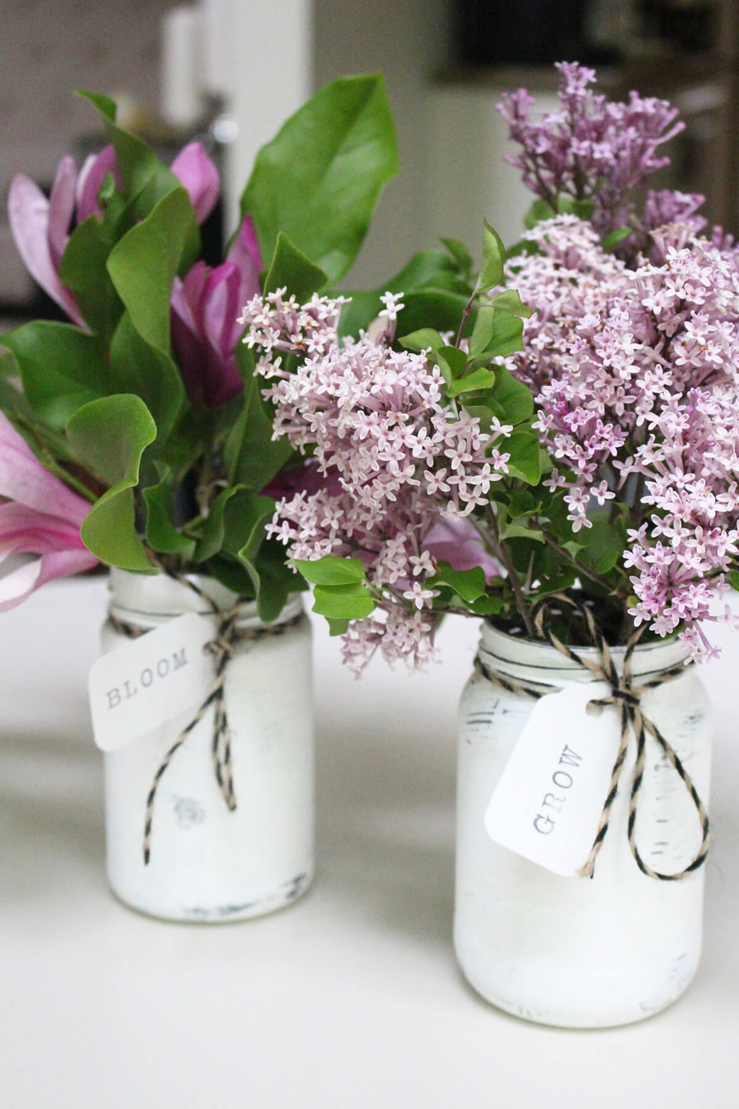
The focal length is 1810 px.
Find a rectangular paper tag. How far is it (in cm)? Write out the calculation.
Position in the image: (557, 780)
Endpoints: (532, 862), (590, 682)
Size in pixels = √((590 − 532)² + (862 − 682)²) = 189 px
Real size ≈ 6.0 cm
Distance = focal length × real size / size in pixels = 1810 × 6.0 / 189 = 57.5 cm
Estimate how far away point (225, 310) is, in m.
0.649
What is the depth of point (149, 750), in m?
0.657
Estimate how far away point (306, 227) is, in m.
0.680
